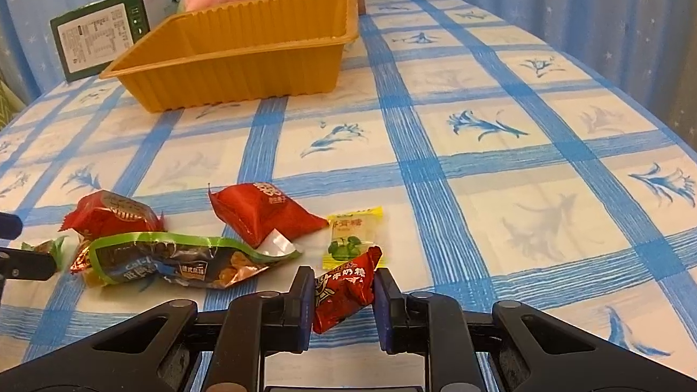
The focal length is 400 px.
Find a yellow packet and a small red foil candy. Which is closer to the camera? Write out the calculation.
Yellow packet: at (354, 230), depth ≈ 21.1 cm
Small red foil candy: at (342, 291), depth ≈ 13.7 cm
Depths: 13.7 < 21.1
Answer: small red foil candy
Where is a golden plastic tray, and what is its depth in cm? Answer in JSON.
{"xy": [277, 61], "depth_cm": 35.5}
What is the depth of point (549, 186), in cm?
23.5
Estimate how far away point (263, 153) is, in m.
0.311
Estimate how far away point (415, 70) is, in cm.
41.0
